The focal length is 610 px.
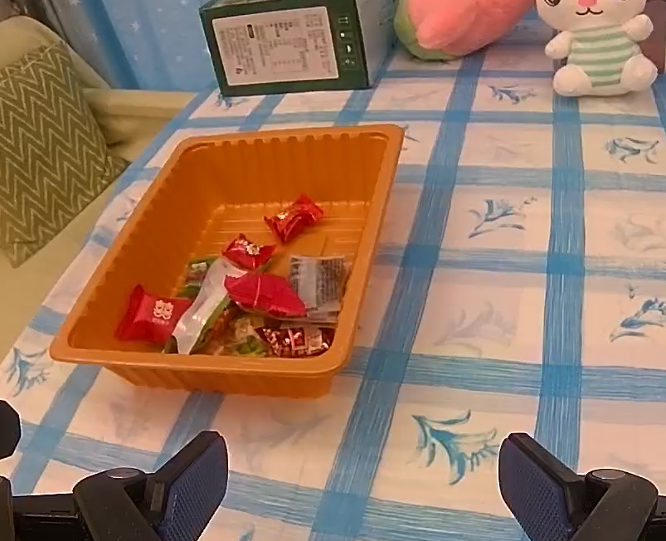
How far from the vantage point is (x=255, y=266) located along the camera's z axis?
507 millimetres

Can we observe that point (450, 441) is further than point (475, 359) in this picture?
No

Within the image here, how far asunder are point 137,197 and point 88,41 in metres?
1.068

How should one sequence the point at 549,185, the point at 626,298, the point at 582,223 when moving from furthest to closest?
the point at 549,185 → the point at 582,223 → the point at 626,298

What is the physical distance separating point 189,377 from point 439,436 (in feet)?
0.560

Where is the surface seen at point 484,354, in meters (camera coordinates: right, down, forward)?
(0.102, 0.057, 0.409)

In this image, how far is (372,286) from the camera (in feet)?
1.576

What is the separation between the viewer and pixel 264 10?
0.699 metres

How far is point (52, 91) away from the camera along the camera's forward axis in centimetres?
126.9

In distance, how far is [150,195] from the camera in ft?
1.714

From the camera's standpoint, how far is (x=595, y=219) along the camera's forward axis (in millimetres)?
486

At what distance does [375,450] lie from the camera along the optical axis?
0.371m

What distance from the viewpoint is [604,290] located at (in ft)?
1.404

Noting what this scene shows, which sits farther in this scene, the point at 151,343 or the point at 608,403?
the point at 151,343

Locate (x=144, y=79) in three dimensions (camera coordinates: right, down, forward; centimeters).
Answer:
(-49.1, -49.8, 151.6)

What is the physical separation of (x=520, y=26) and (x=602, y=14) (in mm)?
262

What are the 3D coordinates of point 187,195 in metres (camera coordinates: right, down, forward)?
(-0.134, -0.070, 0.563)

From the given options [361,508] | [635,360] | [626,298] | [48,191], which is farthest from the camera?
[48,191]

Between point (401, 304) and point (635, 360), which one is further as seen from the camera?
point (401, 304)

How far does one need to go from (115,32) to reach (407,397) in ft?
4.553

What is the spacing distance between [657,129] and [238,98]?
20.08 inches

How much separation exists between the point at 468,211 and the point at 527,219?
52 mm

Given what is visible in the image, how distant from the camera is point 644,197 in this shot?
492 millimetres
